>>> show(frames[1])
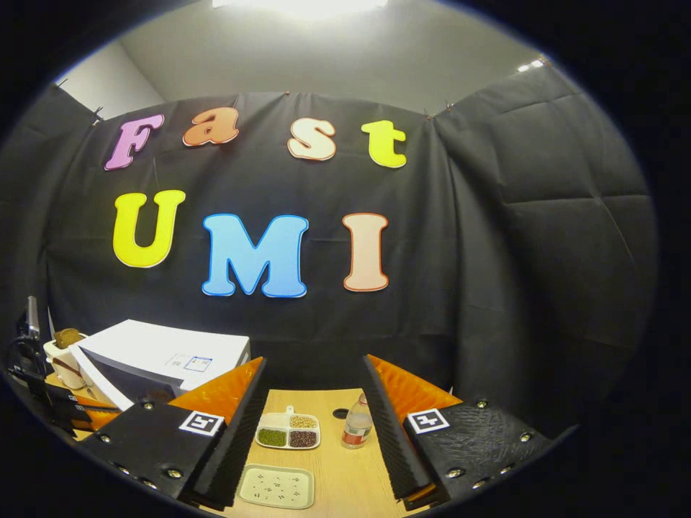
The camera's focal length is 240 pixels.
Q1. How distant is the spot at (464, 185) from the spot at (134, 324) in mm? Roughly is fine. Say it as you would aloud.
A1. One thousand two hundred twenty-eight millimetres.

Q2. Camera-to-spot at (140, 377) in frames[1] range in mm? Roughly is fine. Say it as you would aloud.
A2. Two hundred forty-seven millimetres.

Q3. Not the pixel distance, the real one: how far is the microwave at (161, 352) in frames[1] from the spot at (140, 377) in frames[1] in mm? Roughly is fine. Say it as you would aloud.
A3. Ninety-six millimetres.

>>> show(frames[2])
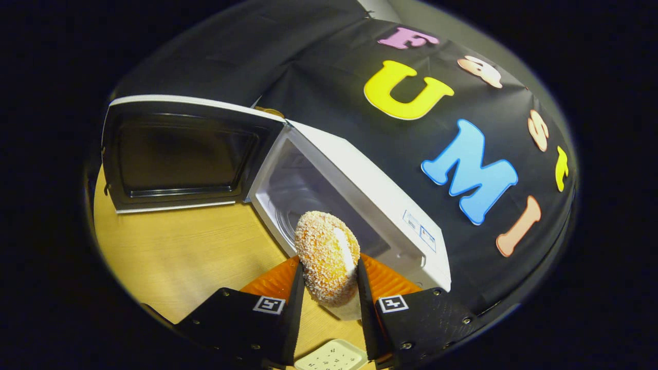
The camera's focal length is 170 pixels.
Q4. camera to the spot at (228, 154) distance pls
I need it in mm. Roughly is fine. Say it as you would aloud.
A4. Two hundred forty-six millimetres.

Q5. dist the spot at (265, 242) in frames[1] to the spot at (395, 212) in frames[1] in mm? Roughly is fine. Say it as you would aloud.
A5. Four hundred seventy-six millimetres.

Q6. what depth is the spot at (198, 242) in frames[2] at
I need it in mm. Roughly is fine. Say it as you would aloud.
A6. Two hundred twenty-five millimetres.

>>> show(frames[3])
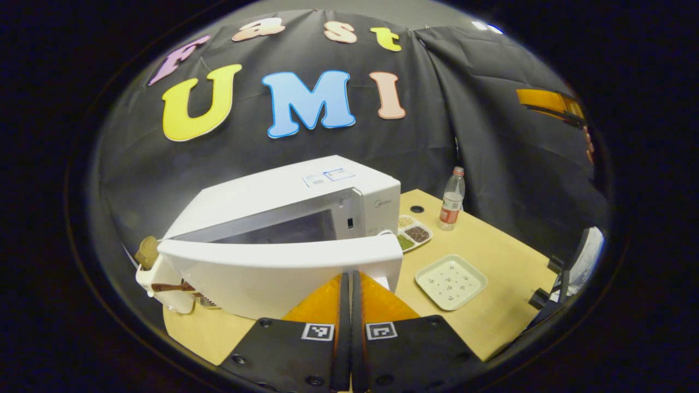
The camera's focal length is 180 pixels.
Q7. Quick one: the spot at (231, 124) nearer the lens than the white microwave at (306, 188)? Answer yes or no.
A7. No.

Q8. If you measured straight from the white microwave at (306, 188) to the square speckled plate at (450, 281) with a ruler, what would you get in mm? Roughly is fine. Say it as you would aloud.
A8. Four hundred twelve millimetres.

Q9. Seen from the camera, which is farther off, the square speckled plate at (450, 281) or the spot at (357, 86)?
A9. The spot at (357, 86).

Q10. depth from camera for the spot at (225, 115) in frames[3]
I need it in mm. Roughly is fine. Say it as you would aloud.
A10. Four hundred nine millimetres.

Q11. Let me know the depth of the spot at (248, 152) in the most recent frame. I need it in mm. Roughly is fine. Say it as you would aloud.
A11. Five hundred twenty-one millimetres.

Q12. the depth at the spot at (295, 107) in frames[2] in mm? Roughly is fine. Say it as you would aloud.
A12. Six hundred thirty-eight millimetres.

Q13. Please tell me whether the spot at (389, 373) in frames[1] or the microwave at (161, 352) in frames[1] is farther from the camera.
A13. The microwave at (161, 352) in frames[1].

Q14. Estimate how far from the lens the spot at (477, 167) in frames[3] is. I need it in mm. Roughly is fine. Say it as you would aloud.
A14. Seven hundred five millimetres.

